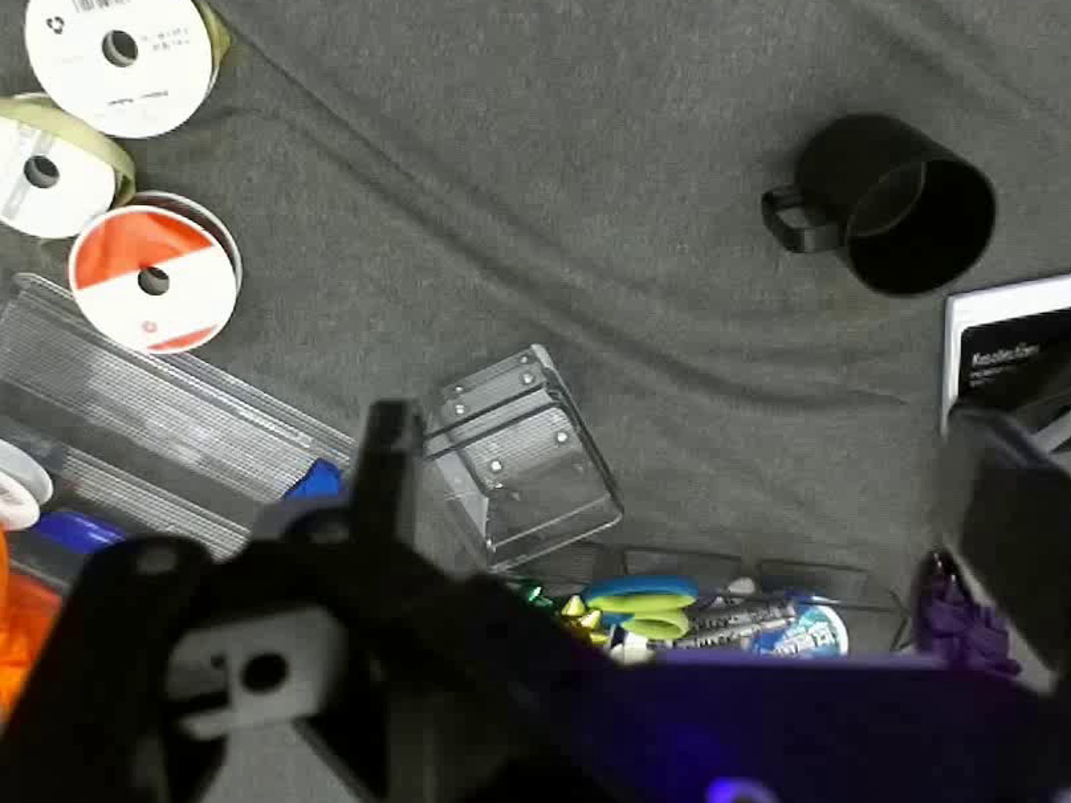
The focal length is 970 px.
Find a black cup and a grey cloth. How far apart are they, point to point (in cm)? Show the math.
Black cup: at (887, 229), depth ~ 61.7 cm
Grey cloth: at (557, 37), depth ~ 57.2 cm
Difference across the image ~ 23.8 cm
Depth difference = 61.7 - 57.2 = 4.5 cm
Total distance = sqrt(difference across the image**2 + depth difference**2) = sqrt(23.8**2 + 4.5**2) = 24.2 cm
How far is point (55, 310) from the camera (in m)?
0.635
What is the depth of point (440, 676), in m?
0.088
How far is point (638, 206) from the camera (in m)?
0.627
